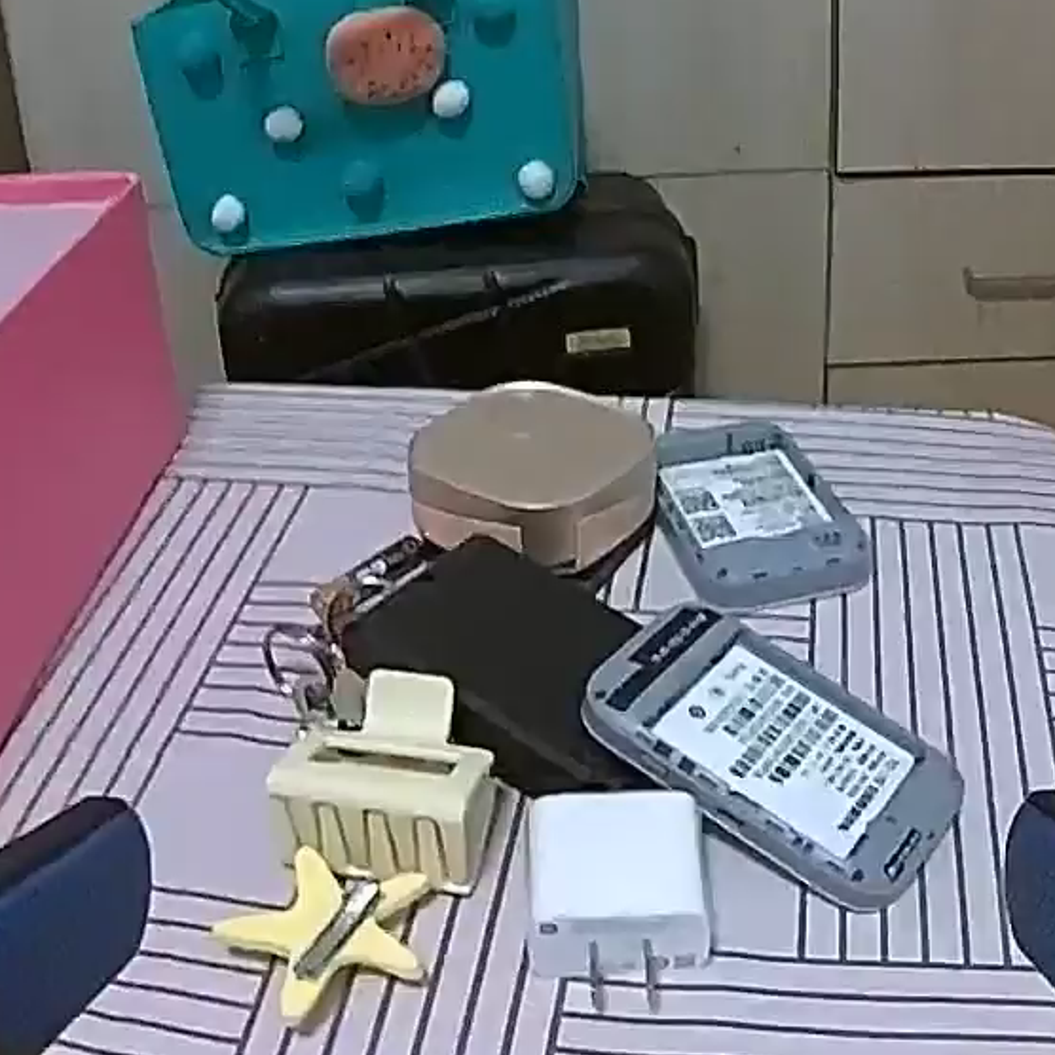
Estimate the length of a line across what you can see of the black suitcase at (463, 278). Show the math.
True size: about 35.2 cm
Edges: (225, 271), (698, 285)
Size in the image = sqrt((698 - 225)^2 + (285 - 271)^2) = 473 px
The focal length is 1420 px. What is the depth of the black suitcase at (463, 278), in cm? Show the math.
Distance from the camera = focal length * true size / size in the image = 1420 * 35.2 / 473 = 105.7 cm
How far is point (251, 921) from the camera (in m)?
0.325
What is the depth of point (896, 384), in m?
1.315
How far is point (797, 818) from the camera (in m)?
0.348
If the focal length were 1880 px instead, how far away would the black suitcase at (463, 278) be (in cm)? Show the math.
Distance from the camera = focal length * true size / size in the image = 1880 * 35.2 / 473 = 139.9 cm
